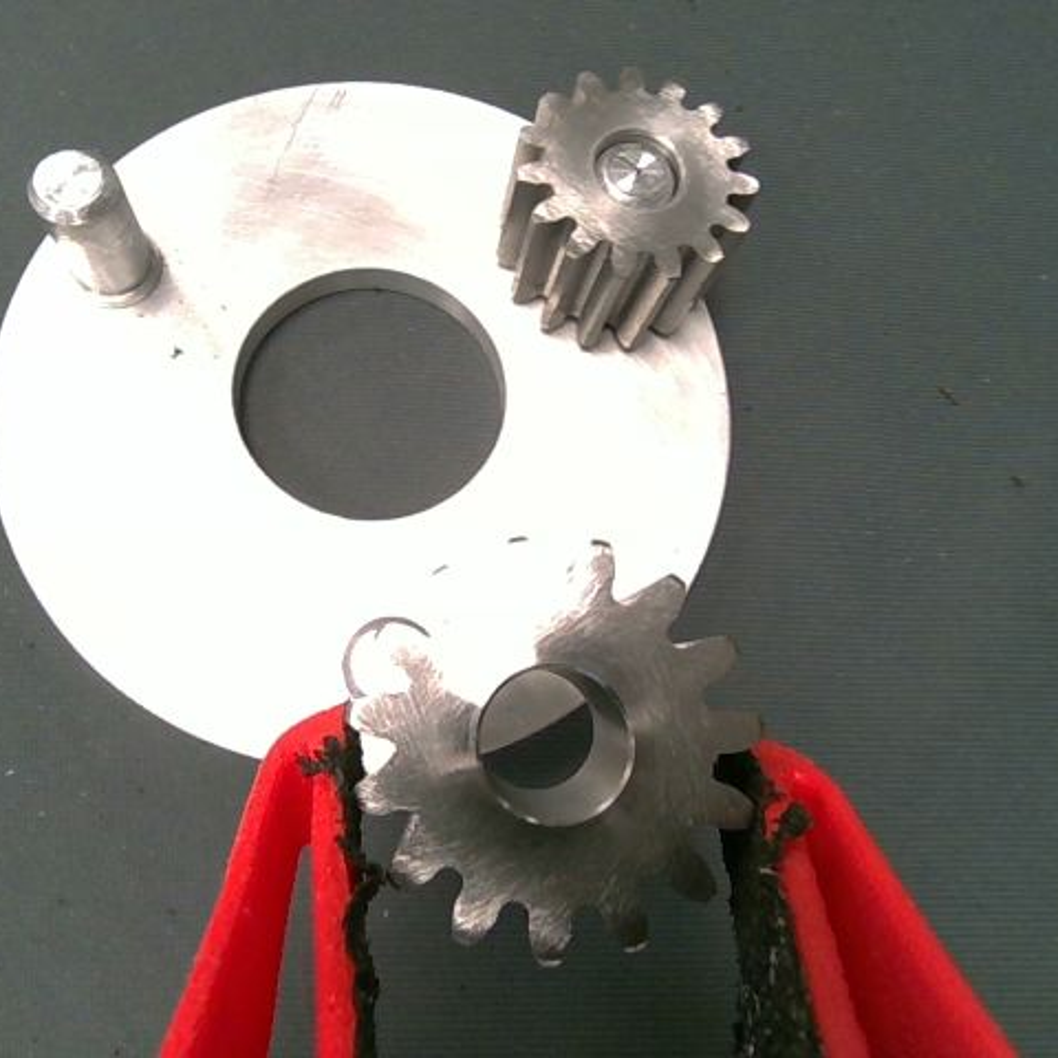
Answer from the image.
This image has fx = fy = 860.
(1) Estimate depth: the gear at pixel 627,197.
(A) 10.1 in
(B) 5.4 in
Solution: B
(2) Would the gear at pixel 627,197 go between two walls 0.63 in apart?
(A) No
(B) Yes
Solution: A
